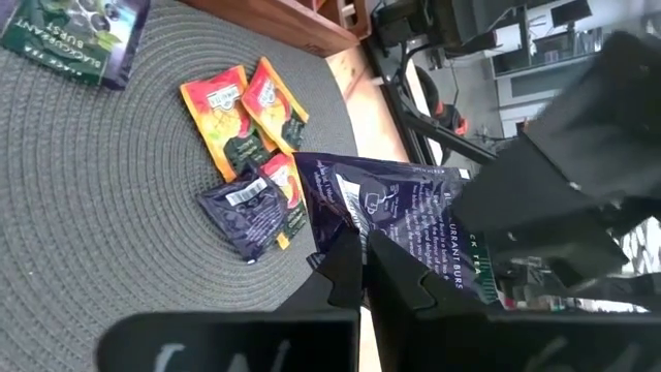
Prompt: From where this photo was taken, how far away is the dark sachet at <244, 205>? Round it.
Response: about 26 cm

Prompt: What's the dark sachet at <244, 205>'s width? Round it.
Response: about 6 cm

